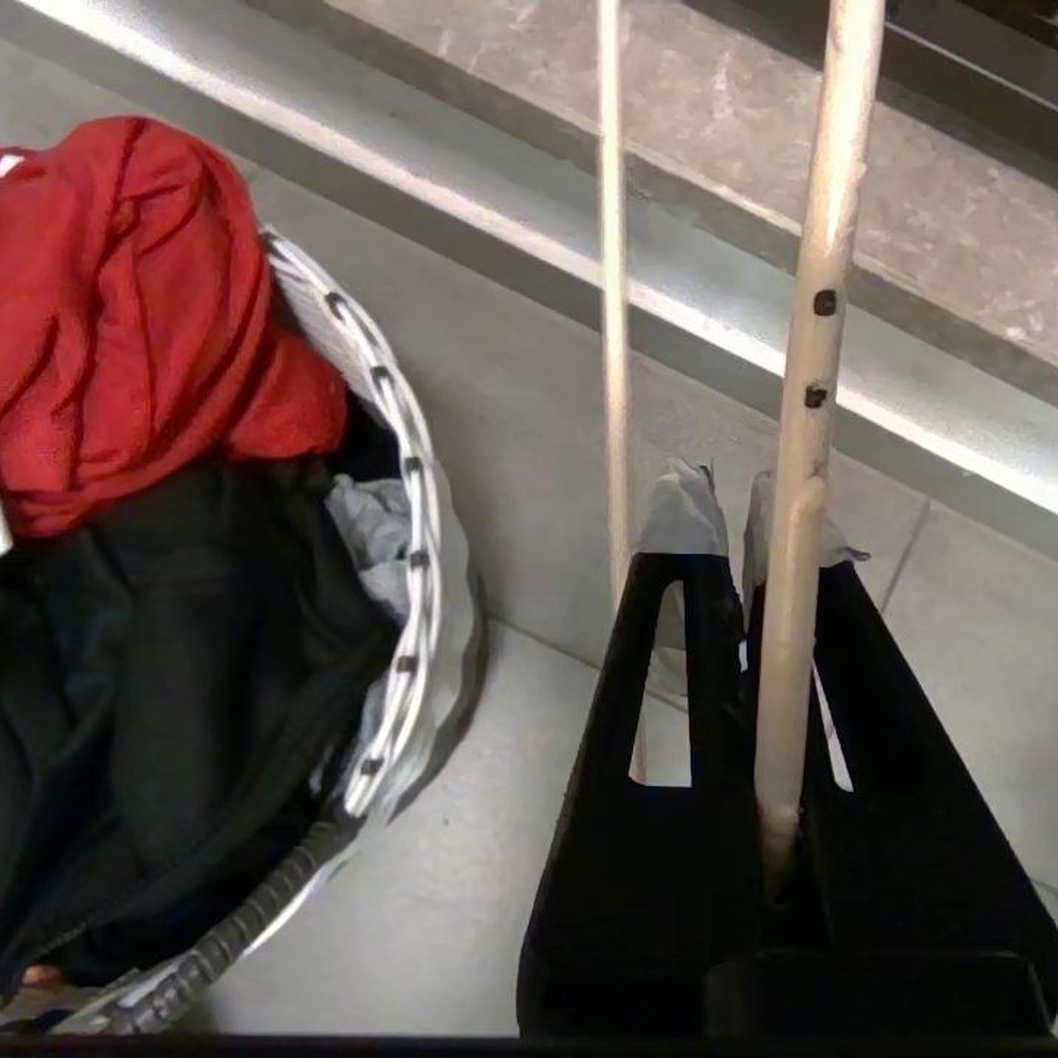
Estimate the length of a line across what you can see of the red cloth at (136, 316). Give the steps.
Real size ≈ 12.6 cm
Edges: (82, 126), (180, 467)
Size in pixels = √((180 − 82)² + (467 − 126)²) = 355 px
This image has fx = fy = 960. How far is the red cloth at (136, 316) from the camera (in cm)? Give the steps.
Depth = focal length × real size ÷ size in pixels = 960 × 12.6 ÷ 355 = 34.1 cm
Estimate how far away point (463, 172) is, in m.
0.637
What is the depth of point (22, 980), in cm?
33.2
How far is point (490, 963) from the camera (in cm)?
69.3
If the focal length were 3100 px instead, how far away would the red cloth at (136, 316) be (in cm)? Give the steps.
Depth = focal length × real size ÷ size in pixels = 3100 × 12.6 ÷ 355 = 110.0 cm
